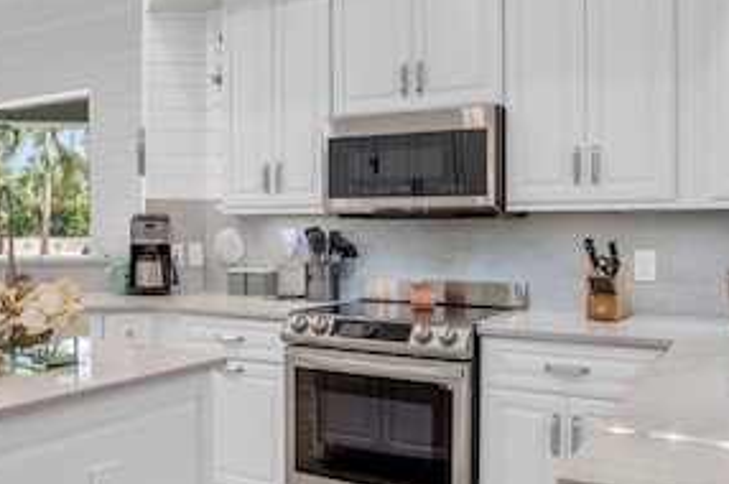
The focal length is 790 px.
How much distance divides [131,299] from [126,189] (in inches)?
83.8

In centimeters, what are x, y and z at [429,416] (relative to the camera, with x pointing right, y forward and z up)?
(23, 295, -64)

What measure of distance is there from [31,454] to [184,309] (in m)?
1.90

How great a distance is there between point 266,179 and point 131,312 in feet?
2.94

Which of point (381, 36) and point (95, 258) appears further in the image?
point (95, 258)

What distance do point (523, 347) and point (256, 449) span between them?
1.27m

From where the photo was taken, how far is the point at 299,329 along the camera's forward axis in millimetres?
3205

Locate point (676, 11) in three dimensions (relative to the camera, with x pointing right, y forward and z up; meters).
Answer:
(1.09, 2.88, 0.82)

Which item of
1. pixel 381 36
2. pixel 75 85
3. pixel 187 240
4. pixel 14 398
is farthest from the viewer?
pixel 75 85

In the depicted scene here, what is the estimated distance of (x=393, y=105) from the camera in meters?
3.39

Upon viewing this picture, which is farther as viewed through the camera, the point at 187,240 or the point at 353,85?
the point at 187,240

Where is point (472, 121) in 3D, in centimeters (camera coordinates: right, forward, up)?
(42, 319, 48)

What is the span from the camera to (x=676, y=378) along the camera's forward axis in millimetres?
1908

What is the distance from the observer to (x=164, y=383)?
2022mm

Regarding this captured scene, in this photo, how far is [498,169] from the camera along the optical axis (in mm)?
3172

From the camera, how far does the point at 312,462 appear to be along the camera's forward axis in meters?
3.22

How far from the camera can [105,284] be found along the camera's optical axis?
14.4 feet

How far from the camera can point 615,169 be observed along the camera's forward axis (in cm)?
302

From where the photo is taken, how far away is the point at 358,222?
386 centimetres

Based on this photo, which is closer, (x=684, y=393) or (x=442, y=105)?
(x=684, y=393)

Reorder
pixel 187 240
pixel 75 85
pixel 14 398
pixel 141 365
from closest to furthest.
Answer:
1. pixel 14 398
2. pixel 141 365
3. pixel 187 240
4. pixel 75 85

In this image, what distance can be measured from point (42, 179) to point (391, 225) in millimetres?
3780

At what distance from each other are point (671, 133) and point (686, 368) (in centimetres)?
116
